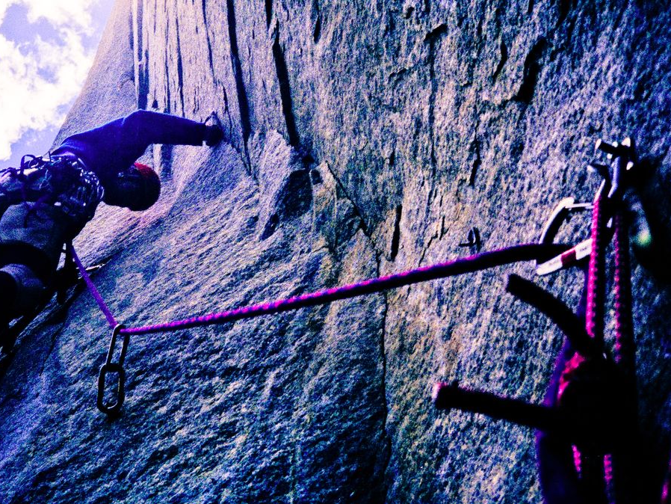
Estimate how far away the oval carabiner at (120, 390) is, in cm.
194.5
